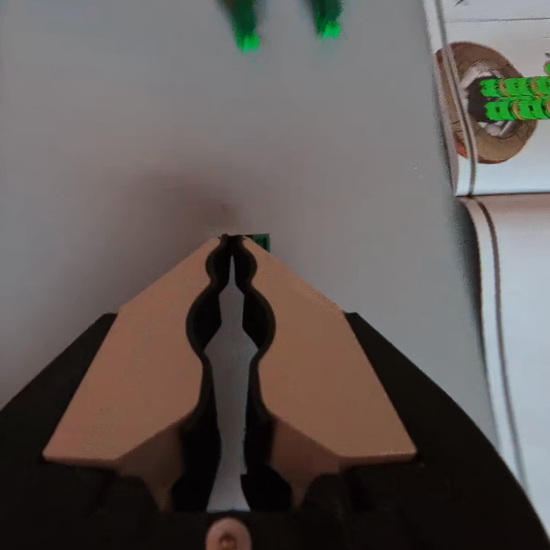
**Question:** the spot at pixel (268,391) or the spot at pixel (317,42) nearer to camera
**Answer:** spot at pixel (268,391)

**Question:** As seen in the photo, which lies farther from the camera: the spot at pixel (275,494) or the spot at pixel (135,55)?
**Answer:** spot at pixel (135,55)

**Question:** Depth estimate for the spot at pixel (459,112), please. Measure in centimetres.
**Answer:** 19.8

**Question:** distance from camera to the spot at pixel (302,33) in centimetres?
**Answer:** 20.7

**Question:** Compute the depth of the spot at pixel (95,108) in camera coordinates. Measure in centimetres.
**Answer:** 18.9

**Question:** How far would I have to move to get from the spot at pixel (268,391) to the spot at pixel (95,108) in a straight line in centimetres?
**Answer:** 18.0

